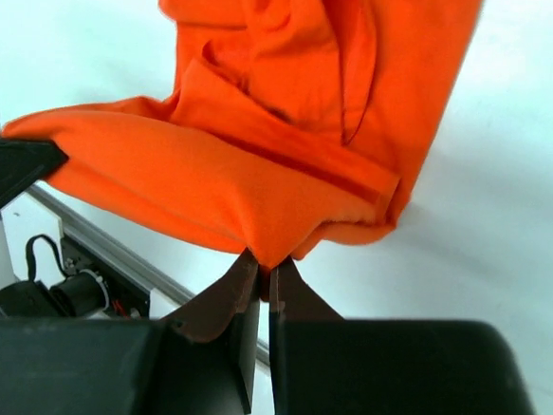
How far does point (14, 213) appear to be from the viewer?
636 millimetres

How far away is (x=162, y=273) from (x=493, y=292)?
35.9cm

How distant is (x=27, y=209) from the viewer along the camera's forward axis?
0.601m

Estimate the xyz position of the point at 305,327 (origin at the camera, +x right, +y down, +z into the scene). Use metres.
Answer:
(0.003, 0.012, 0.036)

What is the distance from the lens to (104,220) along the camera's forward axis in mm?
492

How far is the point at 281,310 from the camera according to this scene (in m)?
0.084

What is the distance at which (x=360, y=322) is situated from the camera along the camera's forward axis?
3.5 centimetres

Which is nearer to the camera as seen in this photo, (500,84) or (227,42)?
(500,84)

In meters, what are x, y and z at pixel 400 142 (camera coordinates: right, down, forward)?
(0.083, -0.043, 0.248)

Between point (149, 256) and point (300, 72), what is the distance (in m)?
0.312

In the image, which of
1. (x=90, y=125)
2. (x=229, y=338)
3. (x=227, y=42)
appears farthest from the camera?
(x=227, y=42)

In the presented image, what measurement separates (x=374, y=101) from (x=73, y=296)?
46.0 centimetres

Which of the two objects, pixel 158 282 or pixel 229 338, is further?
pixel 158 282

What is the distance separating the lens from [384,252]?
282 mm

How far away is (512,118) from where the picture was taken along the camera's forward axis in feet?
0.694

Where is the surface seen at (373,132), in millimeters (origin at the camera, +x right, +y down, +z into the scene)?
(67, -52, 255)

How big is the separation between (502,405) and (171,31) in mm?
362

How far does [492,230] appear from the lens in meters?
0.235

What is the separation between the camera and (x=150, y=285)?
48.1 cm

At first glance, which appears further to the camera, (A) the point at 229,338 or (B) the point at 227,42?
(B) the point at 227,42

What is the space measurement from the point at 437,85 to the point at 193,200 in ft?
0.546

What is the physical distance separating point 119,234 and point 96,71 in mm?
197

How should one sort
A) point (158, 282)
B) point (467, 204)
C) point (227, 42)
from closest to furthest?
point (467, 204), point (227, 42), point (158, 282)
